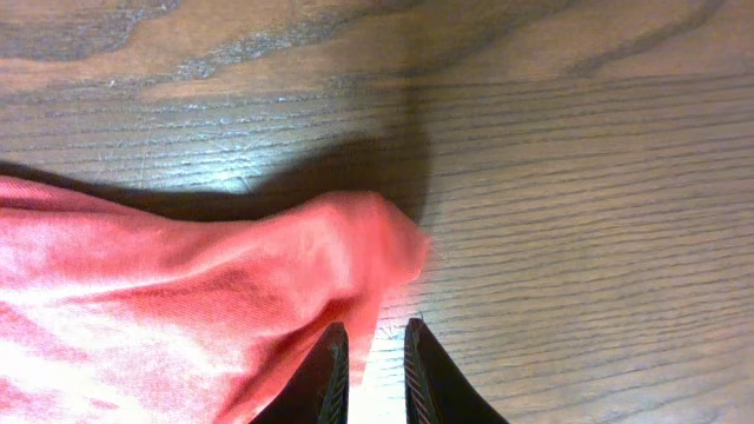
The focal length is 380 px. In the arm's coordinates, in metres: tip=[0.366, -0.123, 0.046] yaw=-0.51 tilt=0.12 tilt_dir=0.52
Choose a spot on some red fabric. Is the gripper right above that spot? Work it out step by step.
Red fabric: at (166, 312)
Going straight down, the gripper lands at: (365, 264)
Error right in the image ≈ -0.075 m
Error up in the image ≈ -0.018 m
Image right, in the arm's axes = (cos(yaw), sin(yaw)) = (cos(-0.51), sin(-0.51)) = (0.873, -0.488)
Image up, in the arm's axes = (-sin(yaw), cos(yaw)) = (0.488, 0.873)
Move = error right · image right + error up · image up = -0.075 · (0.873, -0.488) + (-0.018) · (0.488, 0.873) = (-0.074, 0.021) m
Goal = tip + move = (0.366, -0.123) + (-0.074, 0.021) = (0.292, -0.102) m
Distance to move = √((-0.074)² + 0.021²) = 0.077 m
Lined up (within 0.02 m)? 0.077 ≥ 0.02, so no
